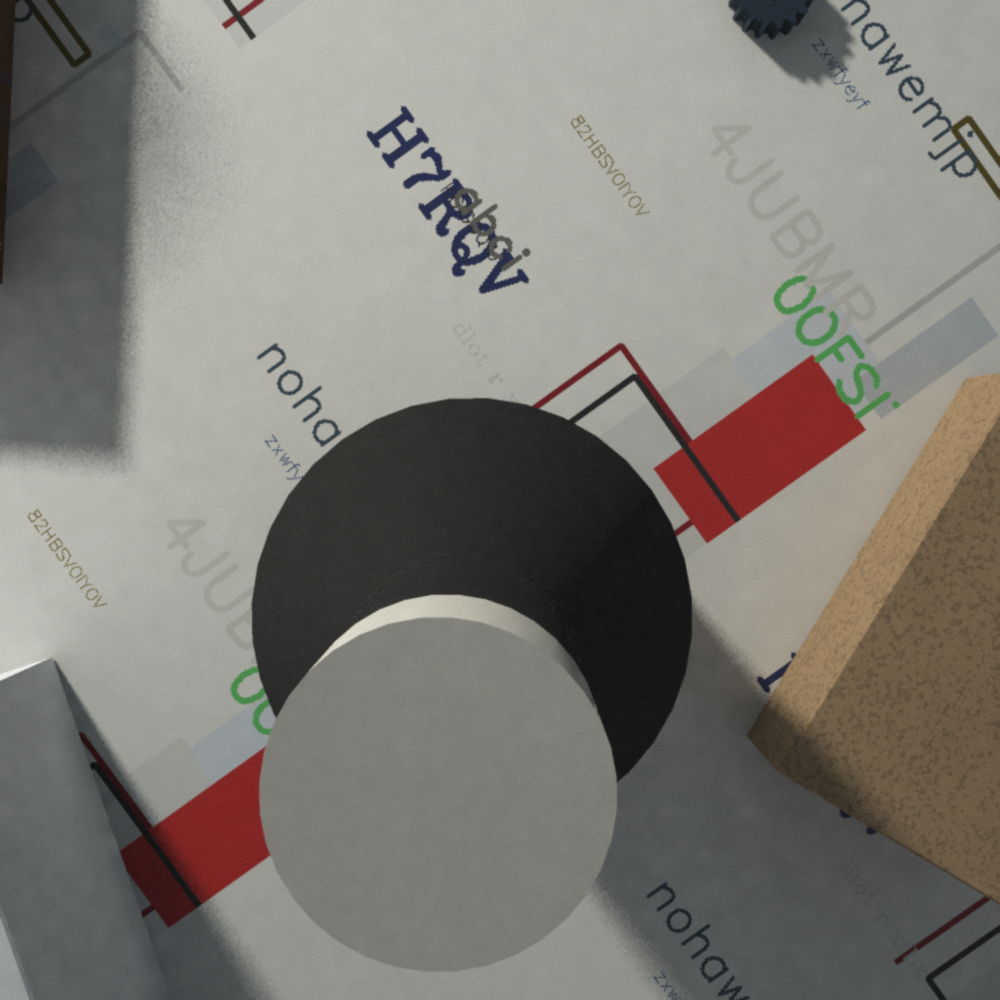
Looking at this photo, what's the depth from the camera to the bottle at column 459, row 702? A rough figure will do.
Roughly 4 inches from the viewpoint.
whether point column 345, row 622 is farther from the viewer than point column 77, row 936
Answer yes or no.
No
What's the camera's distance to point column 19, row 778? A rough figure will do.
14 inches, roughly.
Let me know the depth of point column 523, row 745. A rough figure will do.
Its depth is about 4 inches.
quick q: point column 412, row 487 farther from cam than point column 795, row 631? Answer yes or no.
No
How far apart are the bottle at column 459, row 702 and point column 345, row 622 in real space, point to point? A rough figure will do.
Roughly 3 inches in a straight line.
